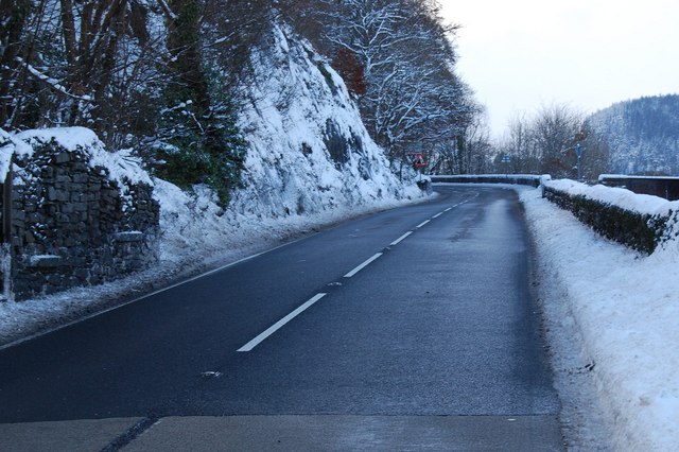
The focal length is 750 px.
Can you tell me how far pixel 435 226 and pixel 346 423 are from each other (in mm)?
19054

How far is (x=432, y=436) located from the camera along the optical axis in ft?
17.7

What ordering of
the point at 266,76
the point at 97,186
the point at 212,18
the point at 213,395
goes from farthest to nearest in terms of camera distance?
the point at 266,76 → the point at 212,18 → the point at 97,186 → the point at 213,395

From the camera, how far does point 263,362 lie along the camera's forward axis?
7.64 meters

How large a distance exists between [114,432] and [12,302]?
5.63 metres

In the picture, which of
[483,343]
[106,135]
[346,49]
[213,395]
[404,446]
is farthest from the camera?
[346,49]

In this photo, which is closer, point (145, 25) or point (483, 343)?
point (483, 343)

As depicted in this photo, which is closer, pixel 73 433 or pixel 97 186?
pixel 73 433

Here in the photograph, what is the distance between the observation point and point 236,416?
595 cm

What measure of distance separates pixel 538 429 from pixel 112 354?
4723 mm

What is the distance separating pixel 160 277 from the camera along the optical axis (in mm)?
14219

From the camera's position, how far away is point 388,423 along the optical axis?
18.7ft

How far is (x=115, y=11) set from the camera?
15500 mm

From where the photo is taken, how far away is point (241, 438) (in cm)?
543

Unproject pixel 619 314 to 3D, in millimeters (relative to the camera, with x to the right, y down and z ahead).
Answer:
(3007, 953, 8047)

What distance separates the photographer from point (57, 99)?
14234 millimetres

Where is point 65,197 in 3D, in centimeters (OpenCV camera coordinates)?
(-443, -45, 1209)

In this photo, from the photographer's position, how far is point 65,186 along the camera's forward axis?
1212 cm

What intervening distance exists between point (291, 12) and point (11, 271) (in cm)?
1806

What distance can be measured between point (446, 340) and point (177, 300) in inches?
191

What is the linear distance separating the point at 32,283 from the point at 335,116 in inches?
1222

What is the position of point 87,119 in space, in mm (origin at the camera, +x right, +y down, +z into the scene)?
(-5252, -2222, 15594)
